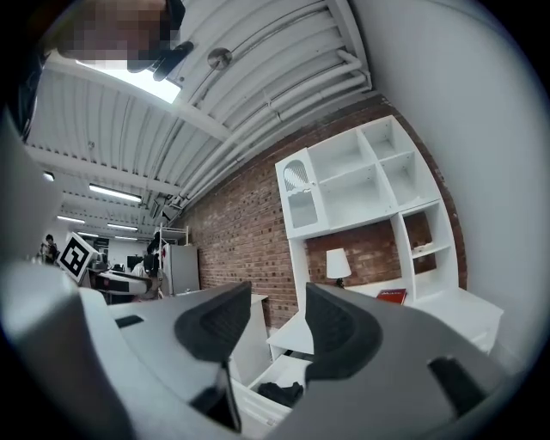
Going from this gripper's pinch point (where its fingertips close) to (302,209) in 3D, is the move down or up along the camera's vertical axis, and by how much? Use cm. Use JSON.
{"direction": "up", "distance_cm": 11.2}

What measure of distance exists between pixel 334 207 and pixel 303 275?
593 mm

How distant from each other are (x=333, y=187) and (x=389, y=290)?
826 mm

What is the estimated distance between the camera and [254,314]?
3.541 ft

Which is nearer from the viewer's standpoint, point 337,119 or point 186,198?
point 337,119

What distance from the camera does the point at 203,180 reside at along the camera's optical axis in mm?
2009

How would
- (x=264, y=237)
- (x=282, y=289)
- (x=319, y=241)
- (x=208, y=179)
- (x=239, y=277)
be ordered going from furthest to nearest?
(x=208, y=179), (x=239, y=277), (x=264, y=237), (x=282, y=289), (x=319, y=241)

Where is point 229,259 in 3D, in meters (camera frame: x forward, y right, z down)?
(1.718, -0.691, 0.588)

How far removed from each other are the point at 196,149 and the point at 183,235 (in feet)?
6.85

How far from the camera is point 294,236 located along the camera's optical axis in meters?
0.87

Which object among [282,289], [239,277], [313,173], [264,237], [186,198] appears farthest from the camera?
[186,198]

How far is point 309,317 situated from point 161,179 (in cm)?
347.2

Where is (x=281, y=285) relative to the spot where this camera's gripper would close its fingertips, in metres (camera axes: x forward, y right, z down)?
(1.109, 0.045, 0.637)

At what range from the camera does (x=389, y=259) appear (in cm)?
75.2

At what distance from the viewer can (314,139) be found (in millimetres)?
1277

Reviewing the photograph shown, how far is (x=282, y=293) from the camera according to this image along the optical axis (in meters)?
1.19

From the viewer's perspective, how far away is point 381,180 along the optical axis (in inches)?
25.60

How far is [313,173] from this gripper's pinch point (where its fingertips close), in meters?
0.88

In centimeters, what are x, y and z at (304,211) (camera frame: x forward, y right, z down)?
(86.5, 18.4, -4.1)

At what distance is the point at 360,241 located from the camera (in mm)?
897

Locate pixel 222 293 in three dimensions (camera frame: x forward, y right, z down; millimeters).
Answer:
(79, -39, 53)

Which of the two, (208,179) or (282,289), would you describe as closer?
(282,289)

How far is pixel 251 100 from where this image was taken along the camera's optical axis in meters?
1.28

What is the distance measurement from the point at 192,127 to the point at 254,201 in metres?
1.43

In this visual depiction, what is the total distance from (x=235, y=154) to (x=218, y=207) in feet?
3.08

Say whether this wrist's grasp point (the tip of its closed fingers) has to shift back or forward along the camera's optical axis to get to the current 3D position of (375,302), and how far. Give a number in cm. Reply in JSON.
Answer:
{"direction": "back", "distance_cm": 4.9}
